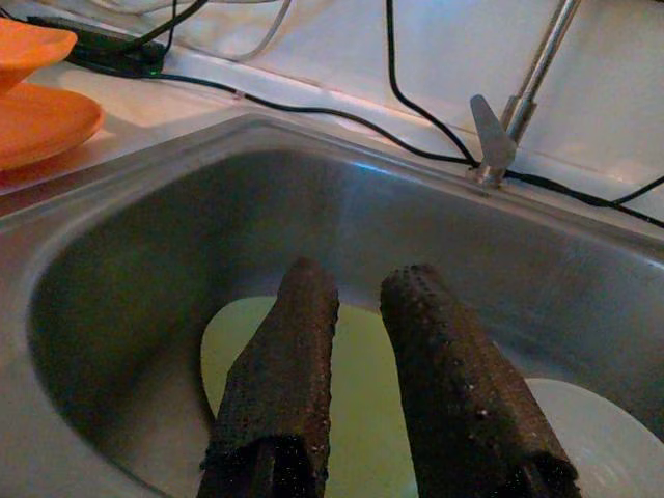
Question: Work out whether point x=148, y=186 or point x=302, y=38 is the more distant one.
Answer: Point x=302, y=38.

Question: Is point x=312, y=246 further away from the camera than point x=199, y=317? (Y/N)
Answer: Y.

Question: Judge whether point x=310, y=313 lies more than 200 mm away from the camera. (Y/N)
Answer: N.

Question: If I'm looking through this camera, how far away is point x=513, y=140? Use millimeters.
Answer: 406 mm.

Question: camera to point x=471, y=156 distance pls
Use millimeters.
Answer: 448 mm.

